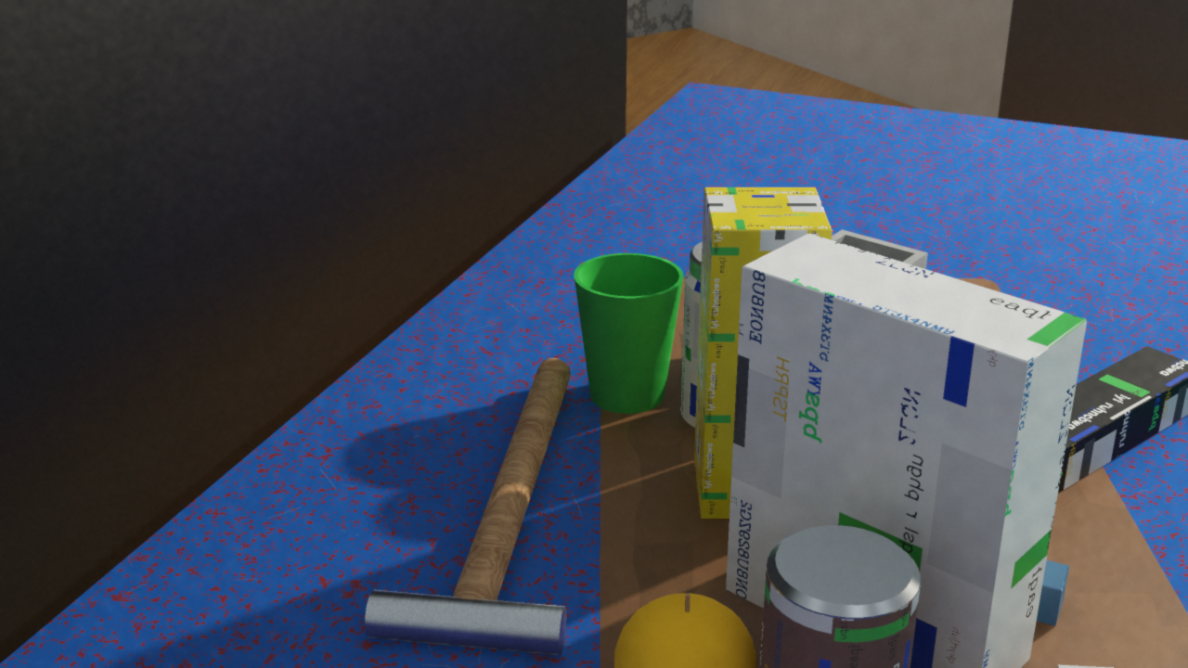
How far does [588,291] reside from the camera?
101.8 centimetres

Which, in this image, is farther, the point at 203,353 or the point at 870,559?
the point at 203,353

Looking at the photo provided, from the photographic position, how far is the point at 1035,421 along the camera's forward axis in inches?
27.85

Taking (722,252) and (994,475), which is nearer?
(994,475)

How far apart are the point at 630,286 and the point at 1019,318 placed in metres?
0.41

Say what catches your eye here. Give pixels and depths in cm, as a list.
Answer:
- hammer [489, 554]: 86.1 cm

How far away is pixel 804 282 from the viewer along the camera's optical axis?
2.483 ft

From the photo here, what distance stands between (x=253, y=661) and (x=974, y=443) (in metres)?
0.41

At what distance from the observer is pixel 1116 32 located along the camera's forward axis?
8.467 ft

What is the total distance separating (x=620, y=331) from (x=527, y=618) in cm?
27.3

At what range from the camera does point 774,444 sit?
2.637 feet

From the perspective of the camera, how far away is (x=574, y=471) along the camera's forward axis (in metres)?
0.99

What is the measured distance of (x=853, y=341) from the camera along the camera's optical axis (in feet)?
2.44

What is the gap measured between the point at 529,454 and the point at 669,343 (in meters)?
0.15

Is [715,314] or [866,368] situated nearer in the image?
[866,368]

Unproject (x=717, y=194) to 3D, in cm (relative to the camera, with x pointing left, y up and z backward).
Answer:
(-7.6, 8.6, -89.9)

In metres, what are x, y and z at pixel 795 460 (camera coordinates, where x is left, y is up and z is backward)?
(-0.110, -0.069, -0.797)

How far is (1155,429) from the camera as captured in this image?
1.03 metres
